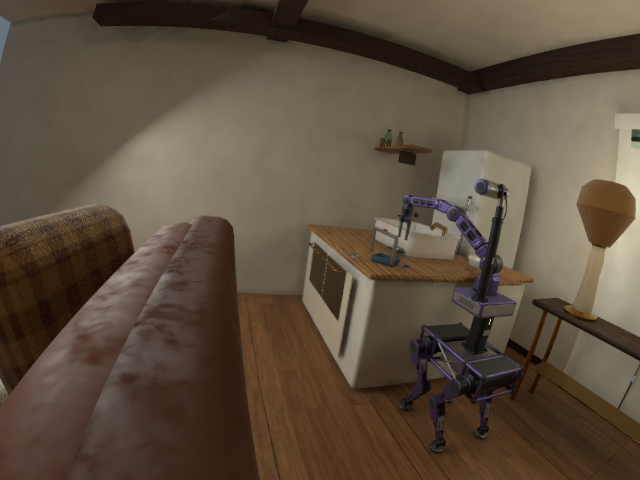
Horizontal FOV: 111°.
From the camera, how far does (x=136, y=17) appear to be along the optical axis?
89.63 inches

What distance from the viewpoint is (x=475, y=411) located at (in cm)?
189.4

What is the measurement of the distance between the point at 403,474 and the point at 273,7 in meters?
3.791

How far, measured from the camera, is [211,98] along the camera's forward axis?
3.029 m

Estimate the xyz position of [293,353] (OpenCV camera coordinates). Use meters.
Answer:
(-0.208, 0.891, 2.481)

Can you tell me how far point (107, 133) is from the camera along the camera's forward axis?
9.208 feet

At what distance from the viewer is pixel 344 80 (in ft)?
10.942

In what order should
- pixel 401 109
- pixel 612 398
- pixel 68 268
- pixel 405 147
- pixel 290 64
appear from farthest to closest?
pixel 401 109, pixel 290 64, pixel 405 147, pixel 612 398, pixel 68 268

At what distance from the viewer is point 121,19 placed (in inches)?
89.40

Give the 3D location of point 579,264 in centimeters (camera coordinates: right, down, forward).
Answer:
(224.6, 21.2, 223.5)

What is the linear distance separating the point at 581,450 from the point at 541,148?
2.692m

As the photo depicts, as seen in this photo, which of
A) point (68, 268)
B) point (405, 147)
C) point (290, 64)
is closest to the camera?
point (68, 268)

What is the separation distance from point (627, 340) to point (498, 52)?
2910 millimetres

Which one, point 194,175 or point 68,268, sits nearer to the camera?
point 68,268

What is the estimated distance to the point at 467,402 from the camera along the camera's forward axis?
2.000 meters

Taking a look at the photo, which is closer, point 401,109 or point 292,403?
point 292,403

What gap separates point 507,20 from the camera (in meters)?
2.040

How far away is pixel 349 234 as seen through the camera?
3.126m

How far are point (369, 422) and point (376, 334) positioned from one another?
0.564m

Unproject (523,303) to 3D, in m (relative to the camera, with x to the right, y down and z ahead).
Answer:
(2.037, 0.635, 2.829)

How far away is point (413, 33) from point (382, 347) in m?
2.949

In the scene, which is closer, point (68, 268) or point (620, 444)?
point (68, 268)

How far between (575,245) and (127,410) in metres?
3.182
